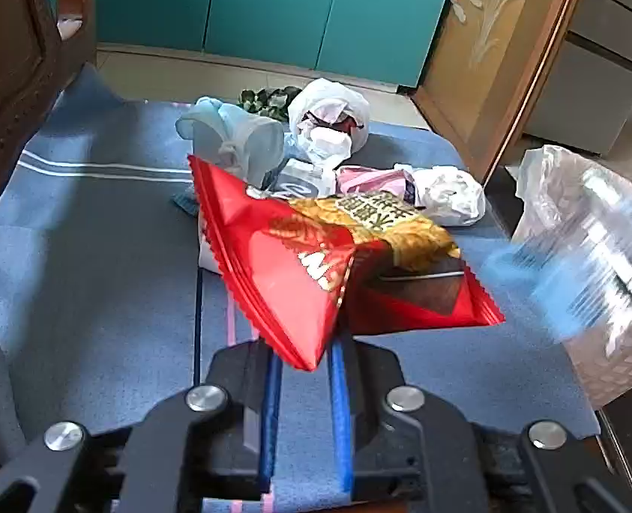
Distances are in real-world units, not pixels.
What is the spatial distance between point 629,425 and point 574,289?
943mm

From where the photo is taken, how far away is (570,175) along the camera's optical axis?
1.577 feet

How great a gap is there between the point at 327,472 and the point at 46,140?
35.3 cm

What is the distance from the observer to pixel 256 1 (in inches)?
55.06

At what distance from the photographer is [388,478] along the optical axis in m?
0.07

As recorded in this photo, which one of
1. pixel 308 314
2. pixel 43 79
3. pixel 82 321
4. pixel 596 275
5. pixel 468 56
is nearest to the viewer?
pixel 308 314

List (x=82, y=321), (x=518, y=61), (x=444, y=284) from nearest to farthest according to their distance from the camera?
(x=444, y=284) → (x=82, y=321) → (x=518, y=61)

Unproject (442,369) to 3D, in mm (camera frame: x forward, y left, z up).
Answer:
(283, -81, -74)

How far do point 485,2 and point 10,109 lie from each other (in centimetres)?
147.5

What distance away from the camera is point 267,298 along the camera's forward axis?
106 mm

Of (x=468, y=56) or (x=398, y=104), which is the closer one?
(x=468, y=56)

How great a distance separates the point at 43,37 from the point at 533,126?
187.1cm

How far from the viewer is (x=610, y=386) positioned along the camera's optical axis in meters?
0.38

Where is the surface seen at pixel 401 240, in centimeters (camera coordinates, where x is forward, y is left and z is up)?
(13.6, -2.5, 0.4)

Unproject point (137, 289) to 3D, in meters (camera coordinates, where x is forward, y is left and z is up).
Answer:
(0.277, 0.112, -0.023)

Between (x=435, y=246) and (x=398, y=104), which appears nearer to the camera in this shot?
(x=435, y=246)

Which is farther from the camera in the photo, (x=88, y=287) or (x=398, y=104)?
(x=398, y=104)

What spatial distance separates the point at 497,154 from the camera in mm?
1250

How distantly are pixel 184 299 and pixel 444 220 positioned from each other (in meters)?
0.22

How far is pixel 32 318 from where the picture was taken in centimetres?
23.7

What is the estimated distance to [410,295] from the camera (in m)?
0.13

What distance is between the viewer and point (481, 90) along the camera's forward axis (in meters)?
1.32

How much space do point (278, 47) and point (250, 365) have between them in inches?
64.57
